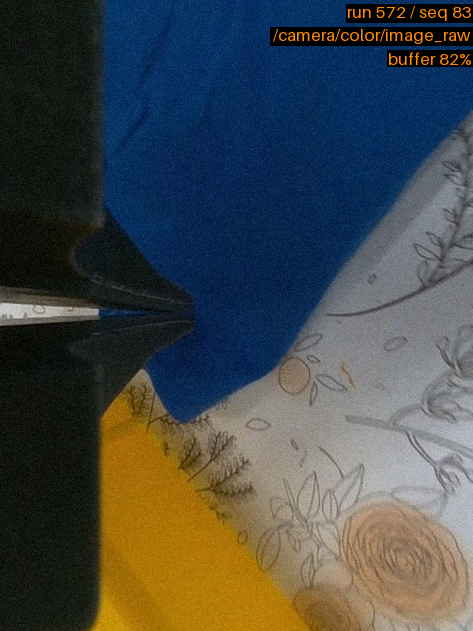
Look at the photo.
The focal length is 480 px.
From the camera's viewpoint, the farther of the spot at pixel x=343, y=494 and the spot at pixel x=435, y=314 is the spot at pixel x=343, y=494.
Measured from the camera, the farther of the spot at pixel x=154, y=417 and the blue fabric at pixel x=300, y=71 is the spot at pixel x=154, y=417.
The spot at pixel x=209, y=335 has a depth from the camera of 162mm.
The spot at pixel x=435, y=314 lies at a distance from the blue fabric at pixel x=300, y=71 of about 77mm.
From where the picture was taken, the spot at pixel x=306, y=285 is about 145mm away.
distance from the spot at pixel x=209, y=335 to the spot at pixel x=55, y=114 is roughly 131mm
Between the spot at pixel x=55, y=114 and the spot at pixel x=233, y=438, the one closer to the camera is the spot at pixel x=55, y=114.
